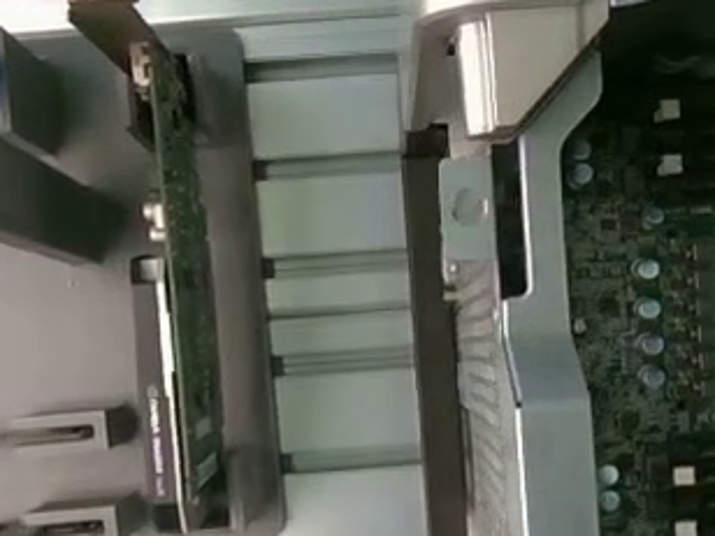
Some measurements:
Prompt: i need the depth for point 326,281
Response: About 37.2 cm.

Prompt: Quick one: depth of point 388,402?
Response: About 36.6 cm.

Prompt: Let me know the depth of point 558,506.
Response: About 19.7 cm.

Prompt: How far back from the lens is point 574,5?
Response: About 20.8 cm.

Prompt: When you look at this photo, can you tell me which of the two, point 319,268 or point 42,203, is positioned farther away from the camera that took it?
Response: Point 319,268.

